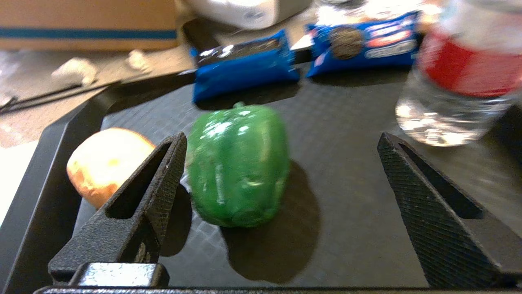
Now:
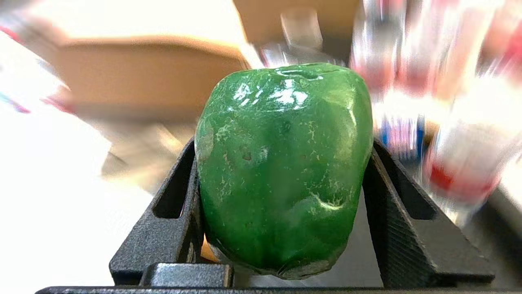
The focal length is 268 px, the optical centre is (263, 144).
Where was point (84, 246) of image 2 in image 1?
out of view
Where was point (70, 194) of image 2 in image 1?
out of view
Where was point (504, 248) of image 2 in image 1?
[508, 176]
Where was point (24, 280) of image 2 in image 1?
out of view
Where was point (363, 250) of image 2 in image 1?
[332, 193]
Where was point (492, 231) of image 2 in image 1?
[493, 157]
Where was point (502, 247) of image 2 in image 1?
[505, 174]
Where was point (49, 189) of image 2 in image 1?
out of view
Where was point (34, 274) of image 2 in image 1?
out of view
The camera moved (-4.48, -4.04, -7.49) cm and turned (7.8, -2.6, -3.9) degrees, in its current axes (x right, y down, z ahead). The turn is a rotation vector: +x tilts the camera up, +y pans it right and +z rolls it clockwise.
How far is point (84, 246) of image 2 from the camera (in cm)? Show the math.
Match in image 1: out of view, so can't triangulate
Depth ≈ 34.8 cm
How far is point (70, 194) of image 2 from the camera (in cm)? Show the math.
Match in image 1: out of view, so can't triangulate
Depth ≈ 40.3 cm
